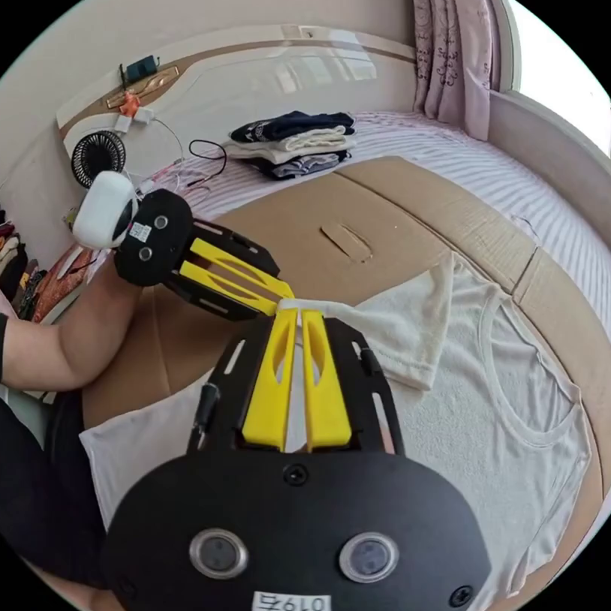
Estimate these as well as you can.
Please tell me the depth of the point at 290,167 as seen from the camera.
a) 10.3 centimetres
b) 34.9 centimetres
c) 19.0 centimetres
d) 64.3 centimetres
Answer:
d
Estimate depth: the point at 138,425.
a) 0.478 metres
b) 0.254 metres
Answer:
b
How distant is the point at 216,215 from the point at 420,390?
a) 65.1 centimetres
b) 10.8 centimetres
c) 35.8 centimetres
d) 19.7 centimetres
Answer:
a
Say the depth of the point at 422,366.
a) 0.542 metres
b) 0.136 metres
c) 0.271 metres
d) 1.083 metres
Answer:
c
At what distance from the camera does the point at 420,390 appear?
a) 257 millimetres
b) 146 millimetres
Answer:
a
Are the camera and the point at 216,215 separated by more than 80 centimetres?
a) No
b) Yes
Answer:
a
